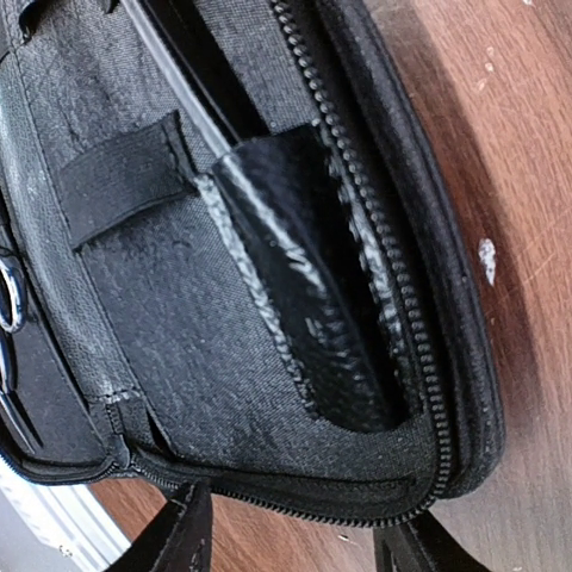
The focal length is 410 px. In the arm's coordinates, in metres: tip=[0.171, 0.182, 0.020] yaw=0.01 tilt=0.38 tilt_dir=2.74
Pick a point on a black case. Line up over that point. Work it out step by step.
Black case: at (250, 346)
Where the gripper would land: (291, 499)
Offset right in the picture ≈ -0.010 m
Offset up in the picture ≈ 0.040 m
Picture right, in the arm's axes = (cos(yaw), sin(yaw)) = (cos(0.01), sin(0.01)) = (1.000, 0.010)
Picture up, in the arm's axes = (-sin(yaw), cos(yaw)) = (-0.010, 1.000)
Move = offset right × picture right + offset up × picture up = -0.010 × (1.000, 0.010) + 0.040 × (-0.010, 1.000) = (-0.010, 0.040) m
New position = tip + move = (0.171, 0.182) + (-0.010, 0.040) = (0.161, 0.222) m
Distance to move = √((-0.010)² + 0.040²) = 0.041 m
Lined up already (within 0.02 m)? 0.041 ≥ 0.02, so no
